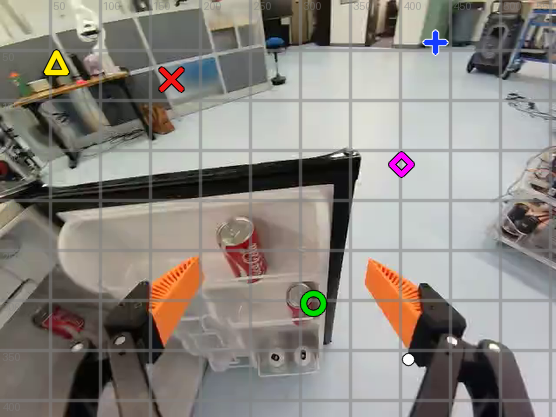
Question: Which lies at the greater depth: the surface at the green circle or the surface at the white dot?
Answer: surface at the white dot

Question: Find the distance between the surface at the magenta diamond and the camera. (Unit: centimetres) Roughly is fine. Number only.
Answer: 167

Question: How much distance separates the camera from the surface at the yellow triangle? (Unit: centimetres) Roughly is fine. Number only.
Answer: 202

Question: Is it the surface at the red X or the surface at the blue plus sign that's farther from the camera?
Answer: surface at the blue plus sign

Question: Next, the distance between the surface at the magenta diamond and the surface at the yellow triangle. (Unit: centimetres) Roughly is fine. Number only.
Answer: 355

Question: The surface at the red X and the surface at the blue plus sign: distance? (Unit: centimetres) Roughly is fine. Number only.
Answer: 633

